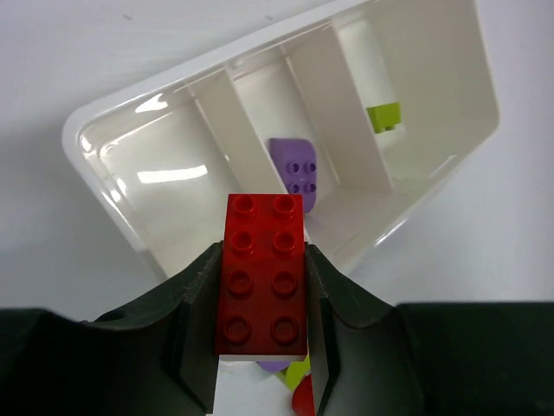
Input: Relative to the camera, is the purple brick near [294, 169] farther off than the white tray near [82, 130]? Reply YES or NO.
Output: YES.
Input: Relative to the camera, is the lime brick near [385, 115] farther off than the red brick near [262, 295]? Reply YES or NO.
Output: YES.
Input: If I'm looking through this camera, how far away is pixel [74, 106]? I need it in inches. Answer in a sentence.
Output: The distance from the camera to pixel [74, 106] is 8.1 in.
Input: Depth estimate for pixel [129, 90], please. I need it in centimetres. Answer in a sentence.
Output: In camera coordinates, pixel [129, 90] has a depth of 13.9 cm.
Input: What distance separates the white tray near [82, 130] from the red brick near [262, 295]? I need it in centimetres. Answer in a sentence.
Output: A string stretched from the white tray near [82, 130] to the red brick near [262, 295] would measure 9.4 cm.
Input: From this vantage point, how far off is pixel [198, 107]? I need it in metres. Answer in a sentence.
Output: Pixel [198, 107] appears at a camera distance of 0.241 m.
